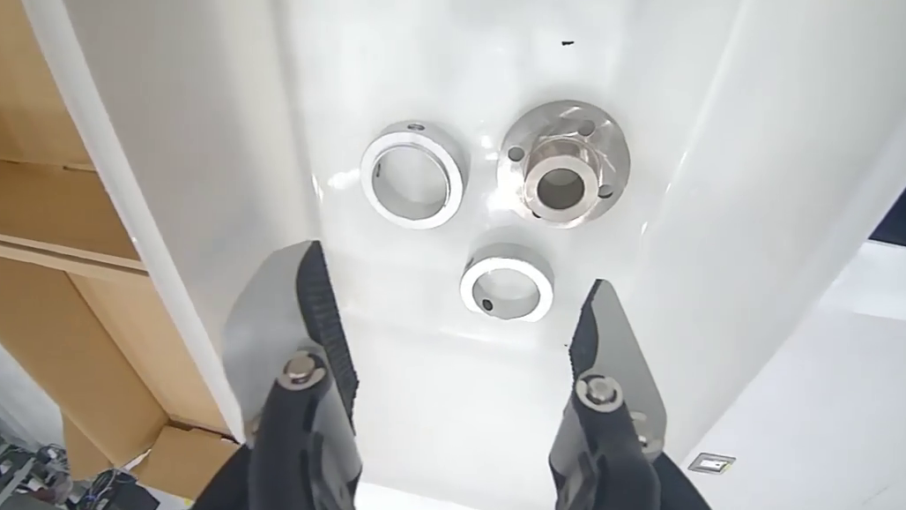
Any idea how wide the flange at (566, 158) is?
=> About 55 mm
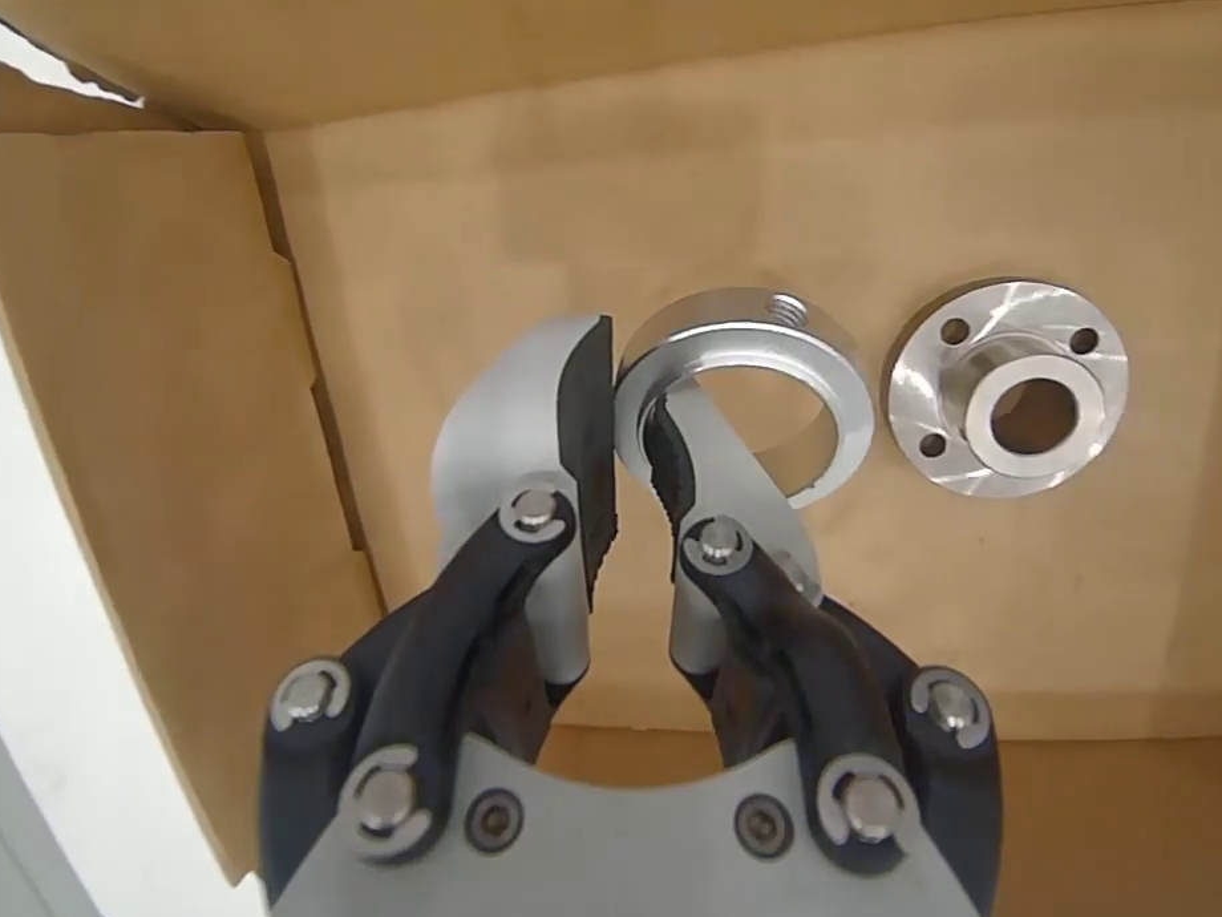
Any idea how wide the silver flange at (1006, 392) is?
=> About 57 mm
